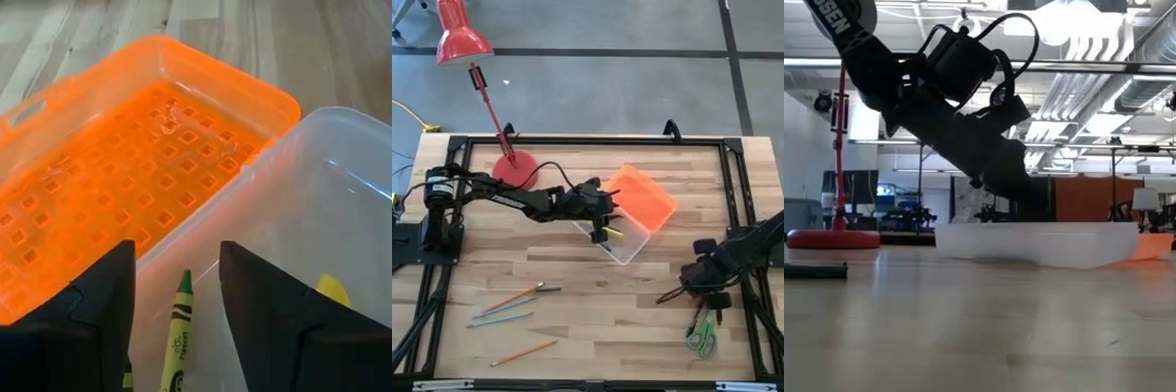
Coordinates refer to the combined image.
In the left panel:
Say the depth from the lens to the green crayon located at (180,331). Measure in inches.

6.0

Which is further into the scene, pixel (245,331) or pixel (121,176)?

pixel (121,176)

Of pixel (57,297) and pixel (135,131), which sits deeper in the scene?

pixel (135,131)

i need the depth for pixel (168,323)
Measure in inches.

6.2

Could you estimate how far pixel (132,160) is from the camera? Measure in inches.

8.6

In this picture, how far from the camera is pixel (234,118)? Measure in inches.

9.2

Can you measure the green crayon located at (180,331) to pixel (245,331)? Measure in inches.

2.8

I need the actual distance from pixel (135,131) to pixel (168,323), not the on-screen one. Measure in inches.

5.1

